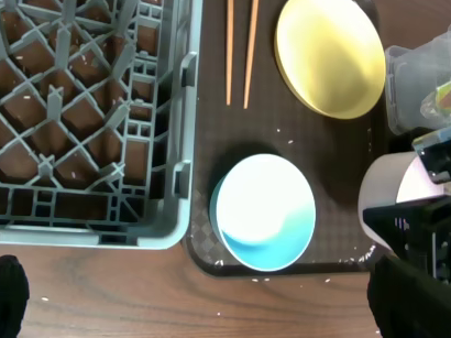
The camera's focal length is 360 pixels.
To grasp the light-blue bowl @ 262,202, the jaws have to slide right.
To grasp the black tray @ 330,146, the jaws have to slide right.
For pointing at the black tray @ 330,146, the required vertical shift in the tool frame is down.
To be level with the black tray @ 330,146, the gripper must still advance 0.355 metres.
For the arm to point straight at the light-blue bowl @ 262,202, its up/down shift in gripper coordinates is 0.164 metres down.
